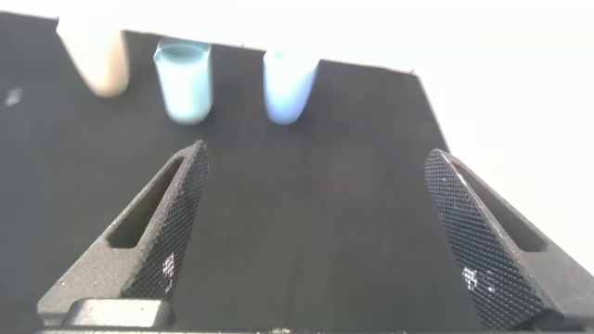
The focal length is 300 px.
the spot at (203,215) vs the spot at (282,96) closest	the spot at (203,215)
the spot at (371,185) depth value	43.0cm
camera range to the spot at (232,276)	31.7cm
